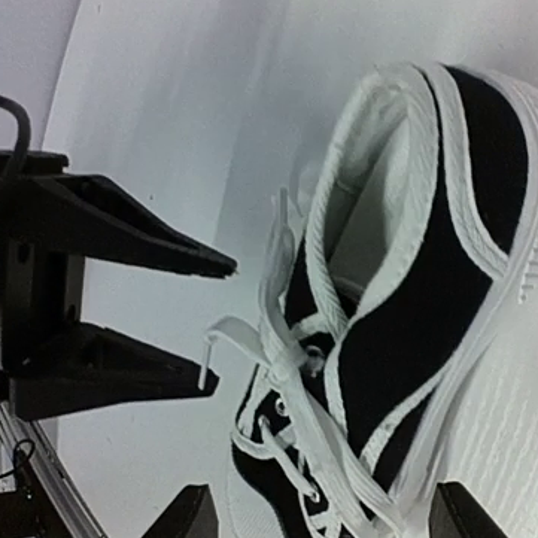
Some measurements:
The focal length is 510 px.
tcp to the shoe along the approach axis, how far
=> 0.071 m
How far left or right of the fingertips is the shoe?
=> right 0.036 m
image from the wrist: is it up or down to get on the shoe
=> up
